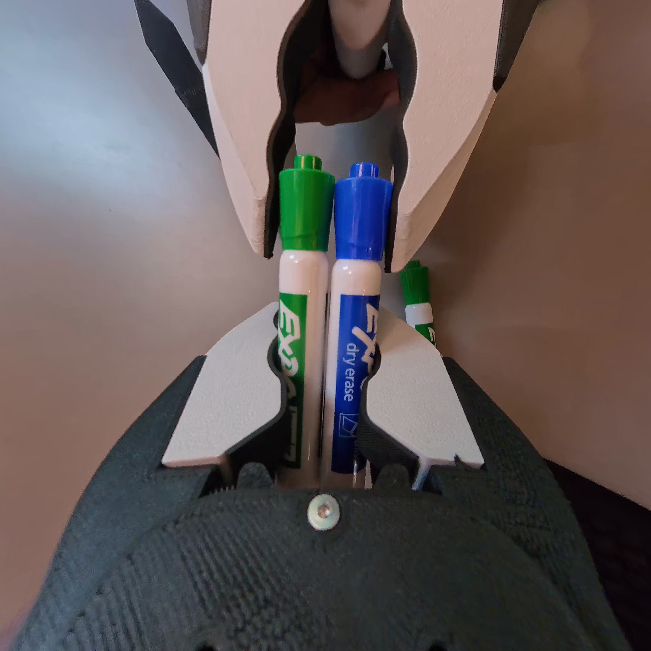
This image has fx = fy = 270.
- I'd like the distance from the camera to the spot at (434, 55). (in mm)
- Around 74 millimeters
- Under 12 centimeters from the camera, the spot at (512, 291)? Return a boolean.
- False
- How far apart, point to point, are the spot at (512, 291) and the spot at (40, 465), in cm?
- Around 37.4 centimeters
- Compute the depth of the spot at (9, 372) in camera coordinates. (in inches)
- Around 8.1 inches
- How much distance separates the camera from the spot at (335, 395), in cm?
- Around 9.2 centimeters
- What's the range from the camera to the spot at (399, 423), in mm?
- Around 71 millimeters
